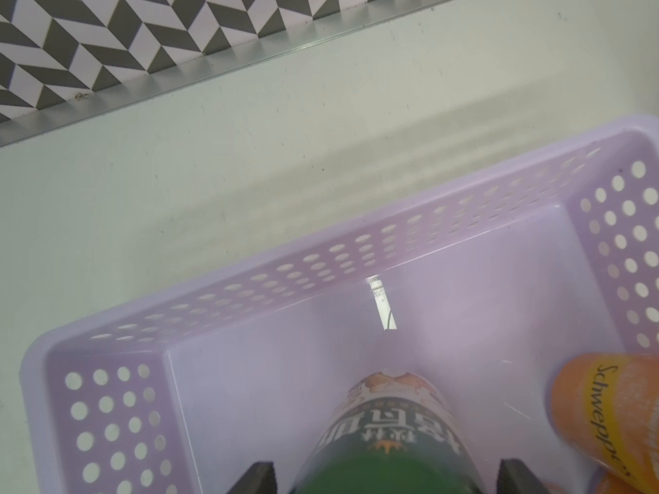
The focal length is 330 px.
Q: From the camera, how far is the surface at <645, 58>?
A: 246 mm
Q: Say the depth of the surface at <271, 335>.
A: 238 mm
Q: Which is closer to the camera if you compare the surface at <472, 202> and the surface at <48, 11>?
A: the surface at <472, 202>
Q: From where the camera sits, does the surface at <497, 302> lie nearer than the surface at <11, 17>? (Y/N)
A: Y
